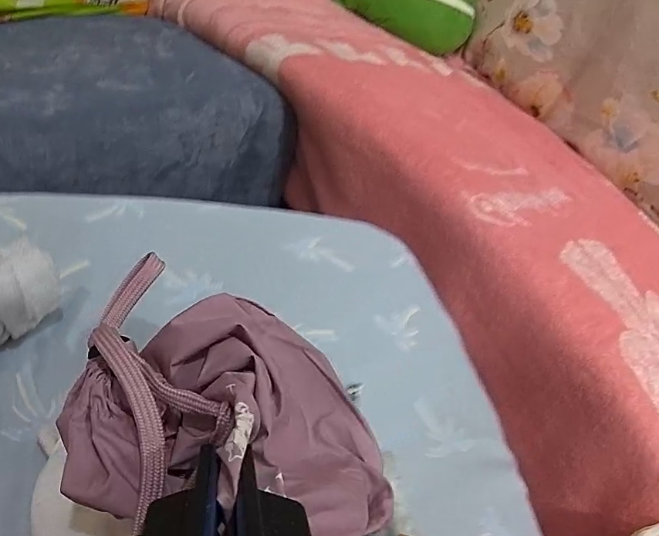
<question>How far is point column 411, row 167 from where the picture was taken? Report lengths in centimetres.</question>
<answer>Roughly 52.4 cm.</answer>
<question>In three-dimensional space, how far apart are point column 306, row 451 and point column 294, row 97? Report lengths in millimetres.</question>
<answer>I get 579 mm.</answer>
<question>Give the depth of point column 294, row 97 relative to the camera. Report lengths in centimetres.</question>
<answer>Its depth is about 63.4 cm.</answer>
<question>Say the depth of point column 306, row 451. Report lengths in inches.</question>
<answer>I'd estimate 5.3 in.</answer>
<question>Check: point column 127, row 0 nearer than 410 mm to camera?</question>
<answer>no</answer>
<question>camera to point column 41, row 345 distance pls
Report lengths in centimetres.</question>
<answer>It's about 23.3 cm away.</answer>
